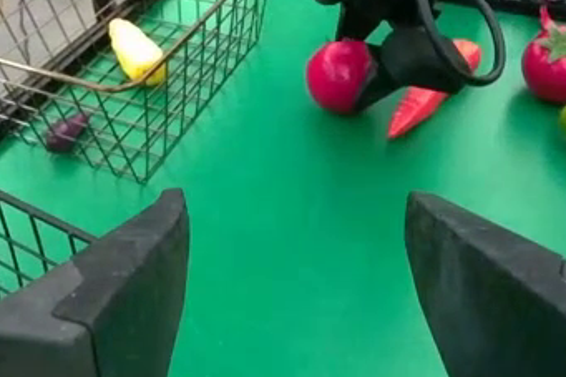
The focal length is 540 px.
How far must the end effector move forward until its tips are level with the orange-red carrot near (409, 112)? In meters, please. 0.354 m or so.
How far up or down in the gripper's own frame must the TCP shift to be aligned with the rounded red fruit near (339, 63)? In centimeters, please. The gripper's vertical error to the rounded red fruit near (339, 63), expressed in its own frame, is 6.0 cm down.
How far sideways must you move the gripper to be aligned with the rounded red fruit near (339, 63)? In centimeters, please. Probably 6.6 cm right.
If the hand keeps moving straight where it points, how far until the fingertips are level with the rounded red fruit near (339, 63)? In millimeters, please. Approx. 364 mm.
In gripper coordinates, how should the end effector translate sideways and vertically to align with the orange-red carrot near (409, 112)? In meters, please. To line the gripper up with the orange-red carrot near (409, 112) in its own frame, it should move 0.129 m right and 0.100 m down.
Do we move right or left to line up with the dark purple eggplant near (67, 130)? It's left for the dark purple eggplant near (67, 130).
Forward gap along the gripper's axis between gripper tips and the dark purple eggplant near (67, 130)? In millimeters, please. 367 mm.
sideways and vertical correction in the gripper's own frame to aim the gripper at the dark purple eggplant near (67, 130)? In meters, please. It's 0.181 m left and 0.124 m down in the gripper's frame.
